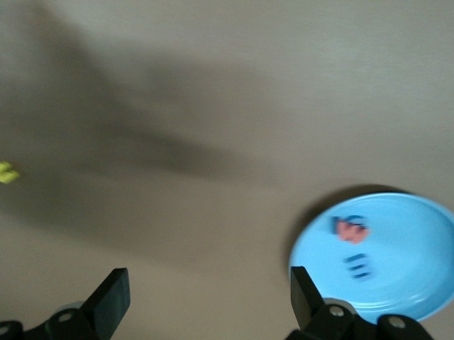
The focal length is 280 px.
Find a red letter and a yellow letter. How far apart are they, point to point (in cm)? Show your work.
Red letter: pixel (351, 229), depth: about 31.2 cm
Yellow letter: pixel (6, 172), depth: about 35.6 cm
Gap across the image: about 43.6 cm
Depth gap = 35.6 - 31.2 = 4.4 cm
Distance = sqrt(gap across the image^2 + depth gap^2) = sqrt(43.6^2 + 4.4^2) = 43.8 cm
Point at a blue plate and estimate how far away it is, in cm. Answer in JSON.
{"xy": [404, 287], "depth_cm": 34.5}
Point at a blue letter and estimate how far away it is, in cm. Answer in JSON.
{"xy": [359, 266], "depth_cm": 33.9}
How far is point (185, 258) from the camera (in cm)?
37.8
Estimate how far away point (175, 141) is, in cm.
31.9
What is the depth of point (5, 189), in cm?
37.2
